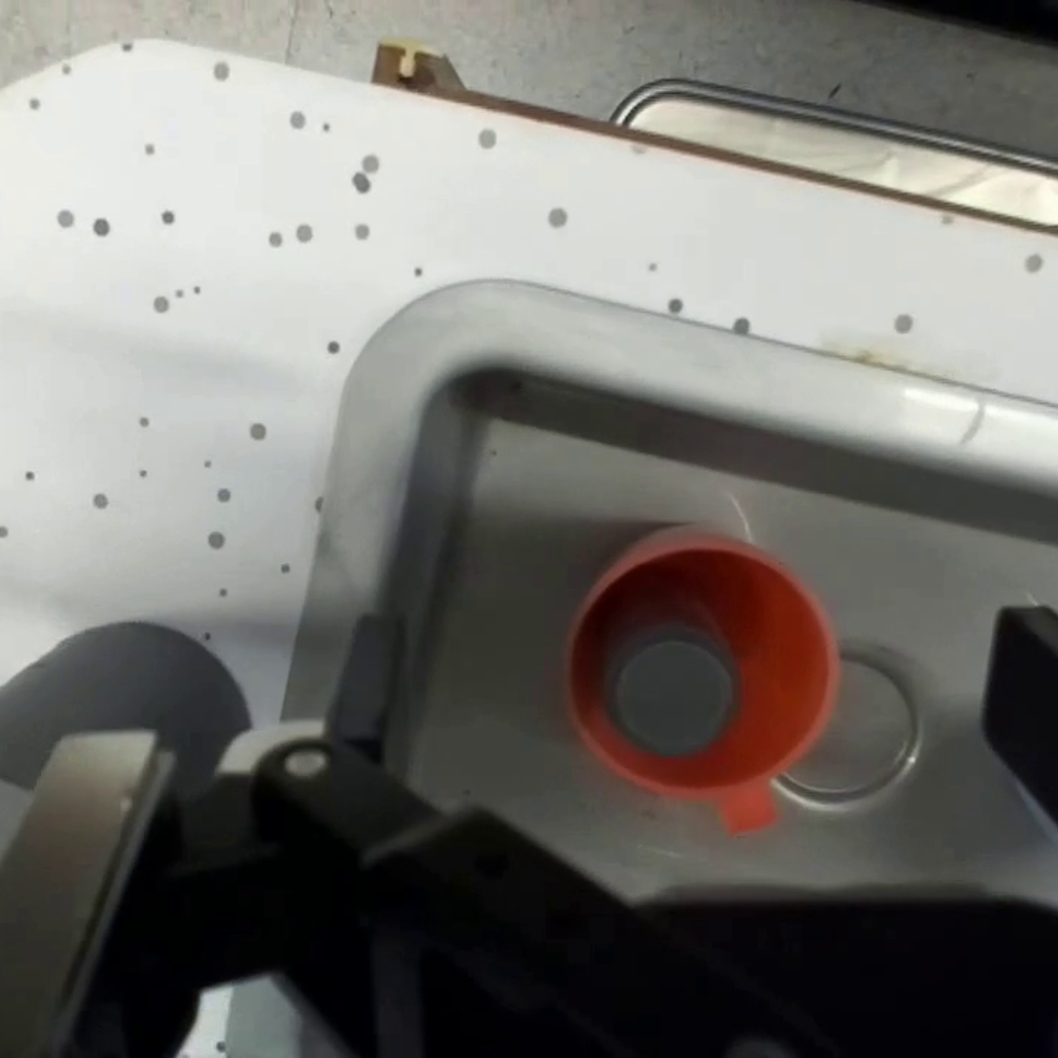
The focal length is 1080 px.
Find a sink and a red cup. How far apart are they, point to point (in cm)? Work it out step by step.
Sink: pixel (829, 400), depth ~ 19.0 cm
Red cup: pixel (785, 663), depth ~ 21.5 cm
Offset in the image plane ~ 4.9 cm
Depth offset = 21.5 - 19.0 = 2.5 cm
Distance = sqrt(offset in the image plane**2 + depth offset**2) = sqrt(4.9**2 + 2.5**2) = 5.5 cm
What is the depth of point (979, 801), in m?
0.264
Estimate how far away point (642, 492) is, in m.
0.253
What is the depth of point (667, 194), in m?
0.188
